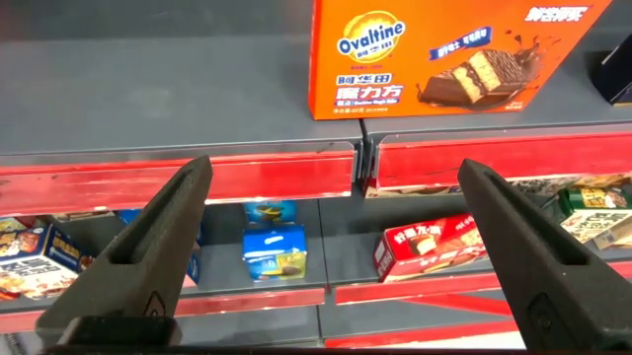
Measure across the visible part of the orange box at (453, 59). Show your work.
Real size ≈ 17.8 cm
Edges: (311, 59), (562, 59)
Apparent size = 562 - 311 = 251 px
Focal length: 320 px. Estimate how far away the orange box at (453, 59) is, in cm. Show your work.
Depth = focal length × real size / apparent size = 320 × 17.8 / 251 = 22.7 cm
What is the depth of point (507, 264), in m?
0.097
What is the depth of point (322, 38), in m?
0.200
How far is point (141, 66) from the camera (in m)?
0.294
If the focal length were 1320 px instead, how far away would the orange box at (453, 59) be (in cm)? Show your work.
Depth = focal length × real size / apparent size = 1320 × 17.8 / 251 = 93.6 cm
